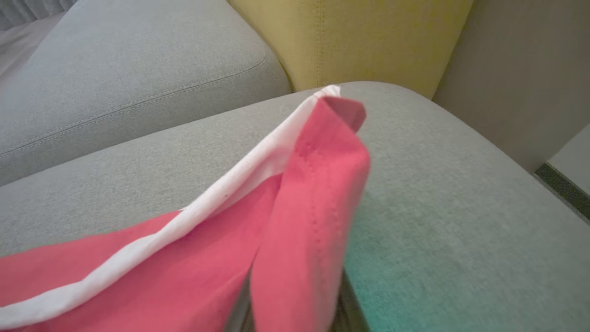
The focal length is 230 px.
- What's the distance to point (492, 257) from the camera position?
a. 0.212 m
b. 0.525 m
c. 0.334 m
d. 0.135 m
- d. 0.135 m
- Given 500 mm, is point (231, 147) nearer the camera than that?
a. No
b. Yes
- b. Yes
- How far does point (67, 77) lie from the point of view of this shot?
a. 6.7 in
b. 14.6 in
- b. 14.6 in
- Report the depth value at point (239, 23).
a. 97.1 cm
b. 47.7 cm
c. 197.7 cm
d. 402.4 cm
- b. 47.7 cm
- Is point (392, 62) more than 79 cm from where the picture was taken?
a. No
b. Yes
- a. No
